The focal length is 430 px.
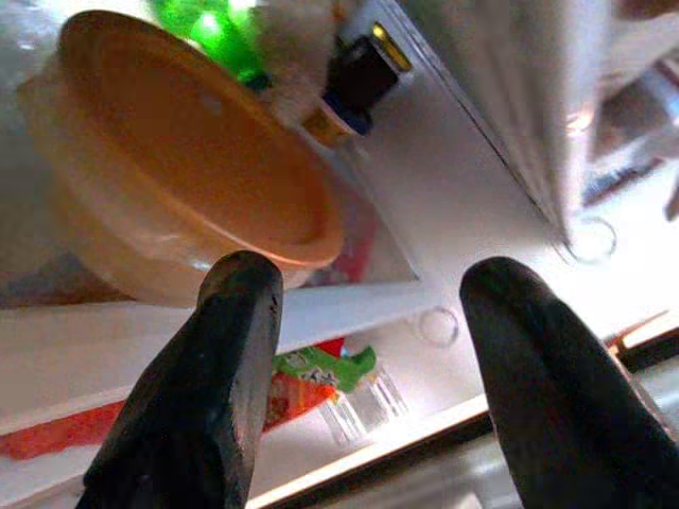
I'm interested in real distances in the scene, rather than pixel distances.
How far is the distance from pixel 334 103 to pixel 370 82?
5.3 centimetres

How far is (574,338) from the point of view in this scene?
0.07m

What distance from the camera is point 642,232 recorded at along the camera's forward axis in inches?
16.43

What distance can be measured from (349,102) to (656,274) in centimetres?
37.1

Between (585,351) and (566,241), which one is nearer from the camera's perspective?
(585,351)

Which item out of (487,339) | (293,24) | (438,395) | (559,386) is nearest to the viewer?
(559,386)

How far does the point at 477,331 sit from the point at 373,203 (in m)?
0.45

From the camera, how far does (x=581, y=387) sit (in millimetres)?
60

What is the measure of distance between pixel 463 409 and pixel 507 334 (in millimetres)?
468

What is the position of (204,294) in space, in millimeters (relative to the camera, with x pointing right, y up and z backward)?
(-26, -8, -82)

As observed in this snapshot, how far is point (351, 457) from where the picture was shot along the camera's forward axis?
56.2cm

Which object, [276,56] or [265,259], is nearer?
[265,259]

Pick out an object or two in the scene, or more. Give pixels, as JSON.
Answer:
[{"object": "orange lid", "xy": [191, 159]}]

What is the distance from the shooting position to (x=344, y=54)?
49.7 cm

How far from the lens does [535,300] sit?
3.09 inches

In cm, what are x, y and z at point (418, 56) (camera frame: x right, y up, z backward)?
(8.8, 22.8, -50.1)

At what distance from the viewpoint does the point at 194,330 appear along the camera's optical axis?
0.07m

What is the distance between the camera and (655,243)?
1.360 feet
